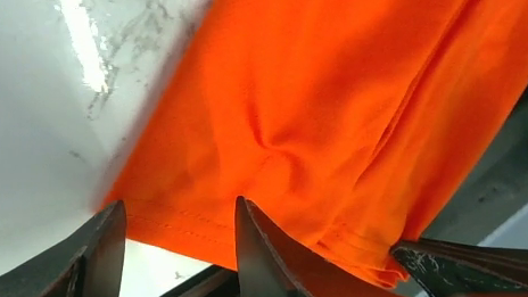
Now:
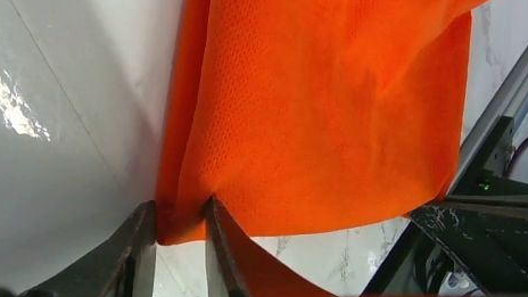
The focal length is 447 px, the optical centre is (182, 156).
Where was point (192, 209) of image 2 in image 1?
moved
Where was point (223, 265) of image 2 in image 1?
on the gripper
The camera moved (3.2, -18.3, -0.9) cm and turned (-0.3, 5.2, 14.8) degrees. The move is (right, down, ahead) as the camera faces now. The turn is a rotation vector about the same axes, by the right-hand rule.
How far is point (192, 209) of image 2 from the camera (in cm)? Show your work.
Match in image 1: it moved, so can't triangulate
Estimated depth ≈ 15.2 cm
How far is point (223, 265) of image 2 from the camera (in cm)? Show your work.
Match in image 1: it moves with the camera, so can't triangulate
Estimated depth ≈ 10.1 cm
